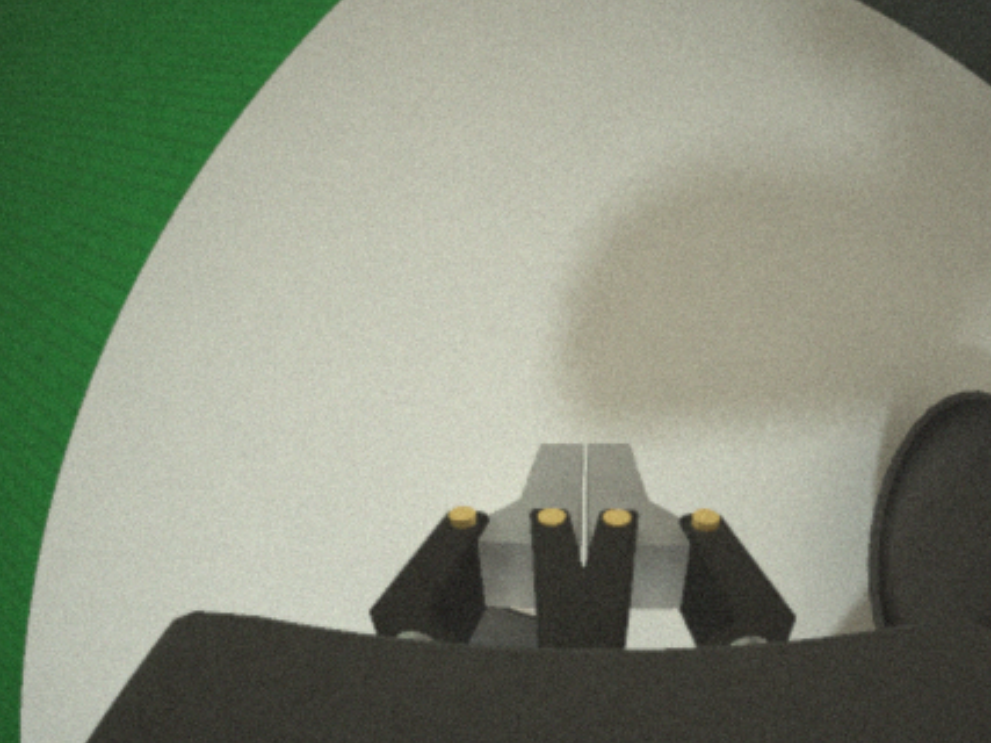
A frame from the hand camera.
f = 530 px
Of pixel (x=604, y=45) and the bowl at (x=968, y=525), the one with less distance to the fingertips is the bowl.
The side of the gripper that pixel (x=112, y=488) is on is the left.
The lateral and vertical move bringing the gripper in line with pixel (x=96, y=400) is 18.0 centimeters to the left and 0.8 centimeters up.
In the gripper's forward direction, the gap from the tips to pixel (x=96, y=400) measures 2.2 centimeters.
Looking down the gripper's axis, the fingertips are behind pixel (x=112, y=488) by 0.5 centimeters.
